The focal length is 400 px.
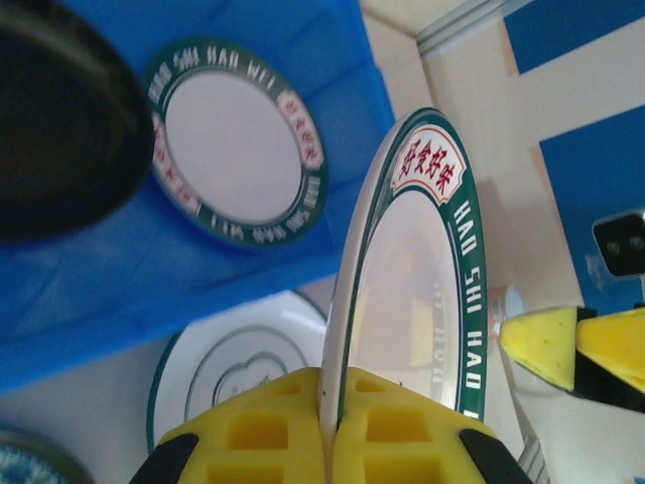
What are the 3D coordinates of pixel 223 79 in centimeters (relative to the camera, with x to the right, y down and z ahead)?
(-8.4, -13.6, 33.2)

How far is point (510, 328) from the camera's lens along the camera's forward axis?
269 millimetres

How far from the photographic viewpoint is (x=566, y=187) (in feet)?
1.998

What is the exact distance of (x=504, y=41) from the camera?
63.6cm

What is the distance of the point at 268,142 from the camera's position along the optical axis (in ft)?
1.168

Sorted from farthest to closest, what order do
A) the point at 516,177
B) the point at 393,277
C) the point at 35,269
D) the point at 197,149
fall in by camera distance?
the point at 516,177, the point at 197,149, the point at 35,269, the point at 393,277

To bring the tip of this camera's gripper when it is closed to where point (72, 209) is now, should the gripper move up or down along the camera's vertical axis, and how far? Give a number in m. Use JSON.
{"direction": "up", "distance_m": 0.052}

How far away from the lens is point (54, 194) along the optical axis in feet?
0.693

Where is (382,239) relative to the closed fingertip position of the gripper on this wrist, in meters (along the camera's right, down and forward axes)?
(0.020, -0.035, 0.048)

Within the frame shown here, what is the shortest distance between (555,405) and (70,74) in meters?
0.794

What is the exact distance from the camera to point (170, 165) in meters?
0.276

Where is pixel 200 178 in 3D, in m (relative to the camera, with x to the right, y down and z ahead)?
(-0.092, -0.047, 0.297)

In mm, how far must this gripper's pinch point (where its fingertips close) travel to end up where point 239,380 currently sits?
221

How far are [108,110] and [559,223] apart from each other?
63.6 centimetres

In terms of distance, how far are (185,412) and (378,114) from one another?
0.280 m

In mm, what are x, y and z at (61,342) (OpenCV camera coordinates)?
(-96, 37, 144)

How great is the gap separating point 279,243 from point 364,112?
144mm

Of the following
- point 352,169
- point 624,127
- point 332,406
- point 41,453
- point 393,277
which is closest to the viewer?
point 332,406

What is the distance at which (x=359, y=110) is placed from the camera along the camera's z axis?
0.362 metres

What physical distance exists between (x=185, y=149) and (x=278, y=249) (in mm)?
111

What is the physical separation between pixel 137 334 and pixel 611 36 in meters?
0.697

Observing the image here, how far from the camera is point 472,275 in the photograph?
0.206 meters

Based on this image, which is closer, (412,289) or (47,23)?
(412,289)

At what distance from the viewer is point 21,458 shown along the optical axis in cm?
19.2

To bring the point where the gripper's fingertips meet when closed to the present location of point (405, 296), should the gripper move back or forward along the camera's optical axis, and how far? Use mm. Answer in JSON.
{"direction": "forward", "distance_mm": 74}

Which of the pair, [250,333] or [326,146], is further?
[326,146]

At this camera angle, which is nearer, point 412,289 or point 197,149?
point 412,289
